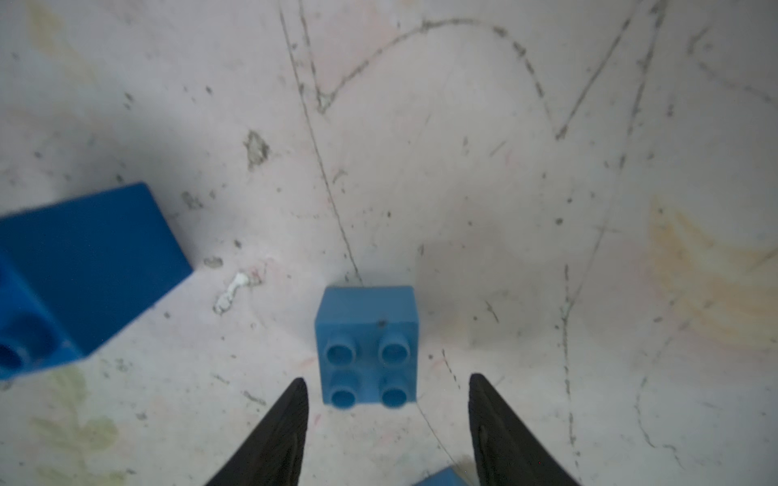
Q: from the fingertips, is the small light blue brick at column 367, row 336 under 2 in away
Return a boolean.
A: true
